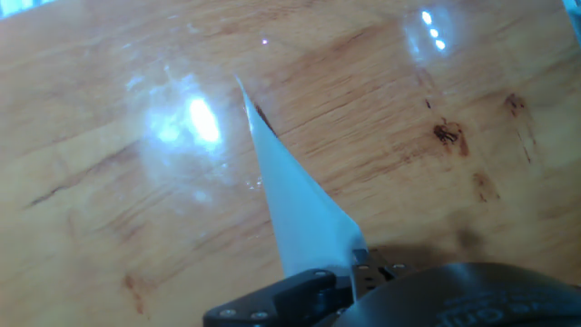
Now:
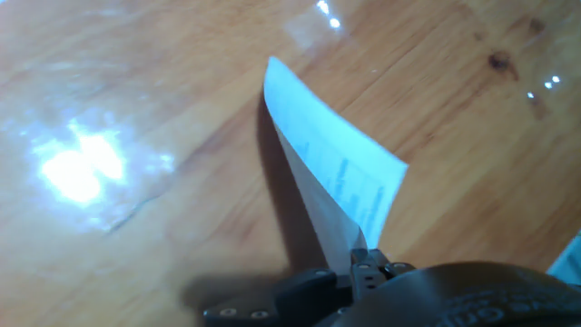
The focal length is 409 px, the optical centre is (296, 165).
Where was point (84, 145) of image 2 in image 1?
out of view
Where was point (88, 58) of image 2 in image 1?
out of view
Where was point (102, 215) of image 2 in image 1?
out of view
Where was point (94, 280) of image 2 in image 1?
out of view
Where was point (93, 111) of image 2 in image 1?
out of view
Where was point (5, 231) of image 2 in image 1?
out of view
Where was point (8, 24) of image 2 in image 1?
out of view
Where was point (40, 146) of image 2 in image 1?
out of view
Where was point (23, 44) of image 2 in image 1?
out of view
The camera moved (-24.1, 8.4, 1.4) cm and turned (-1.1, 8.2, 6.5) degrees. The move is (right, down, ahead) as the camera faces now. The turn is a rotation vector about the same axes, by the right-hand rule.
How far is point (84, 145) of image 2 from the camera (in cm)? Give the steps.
Same point in image 1: out of view, so can't triangulate
Depth ≈ 37.9 cm
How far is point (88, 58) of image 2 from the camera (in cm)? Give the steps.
Same point in image 1: out of view, so can't triangulate
Depth ≈ 38.8 cm
